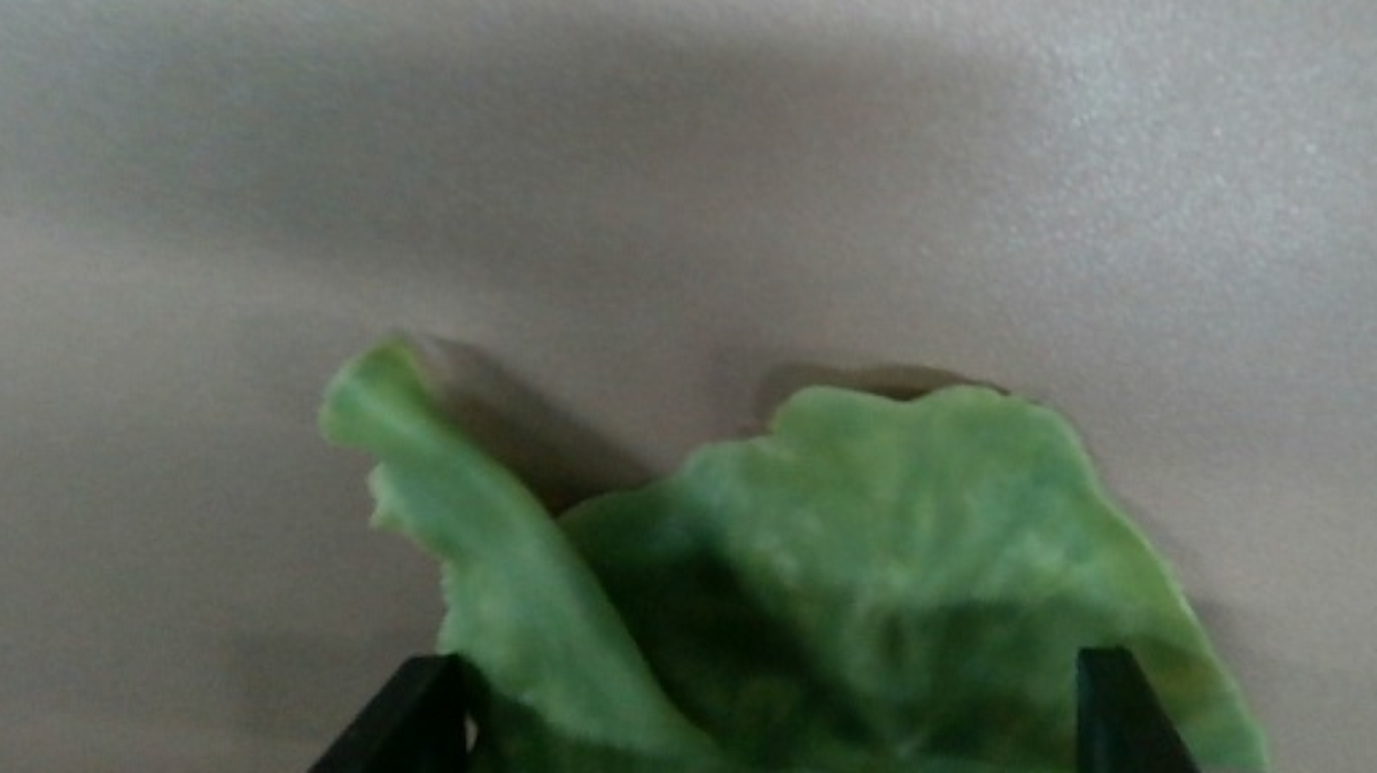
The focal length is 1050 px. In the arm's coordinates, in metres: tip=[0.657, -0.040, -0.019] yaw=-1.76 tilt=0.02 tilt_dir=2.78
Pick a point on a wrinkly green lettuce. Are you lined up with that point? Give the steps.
Wrinkly green lettuce: pixel (777, 671)
Where the gripper would land: (773, 666)
Offset right in the picture ≈ 0.003 m
Offset up in the picture ≈ 0.012 m
Picture right, in the arm's axes = (cos(yaw), sin(yaw)) = (cos(-1.76), sin(-1.76)) = (-0.188, -0.982)
Picture up, in the arm's axes = (-sin(yaw), cos(yaw)) = (0.982, -0.188)
Move = offset right * picture right + offset up * picture up = 0.003 * (-0.188, -0.982) + 0.012 * (0.982, -0.188) = (0.011, -0.005) m
Target = tip + move = (0.657, -0.040) + (0.011, -0.005) = (0.668, -0.045) m
Length of the move = sqrt(0.011^2 + (-0.005)^2) = 0.012 m
Lined up (within 0.02 m)? 0.012 < 0.02, so yes
